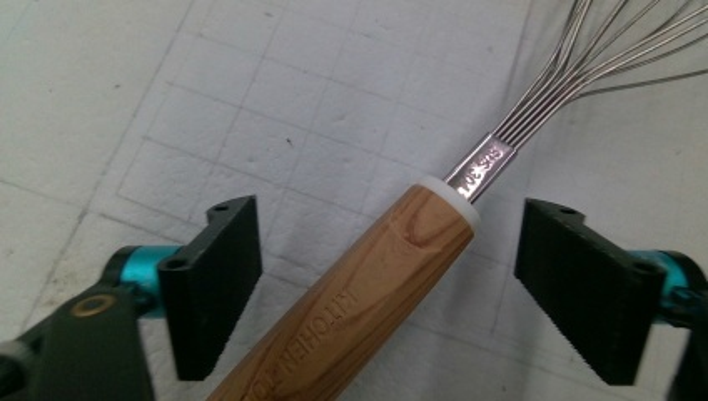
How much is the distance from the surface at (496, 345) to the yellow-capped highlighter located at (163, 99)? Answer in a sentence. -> This image doesn't seem to have a yellow-capped highlighter in it.
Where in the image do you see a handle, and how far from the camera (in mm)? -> (376, 284), 86 millimetres
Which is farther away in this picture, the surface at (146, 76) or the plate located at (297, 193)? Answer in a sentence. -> I don't see a plate.
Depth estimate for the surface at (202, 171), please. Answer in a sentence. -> The range from the camera to the surface at (202, 171) is 112 millimetres.
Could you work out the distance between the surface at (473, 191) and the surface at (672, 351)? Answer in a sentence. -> The surface at (672, 351) lies at a distance from the surface at (473, 191) of about 72 millimetres.
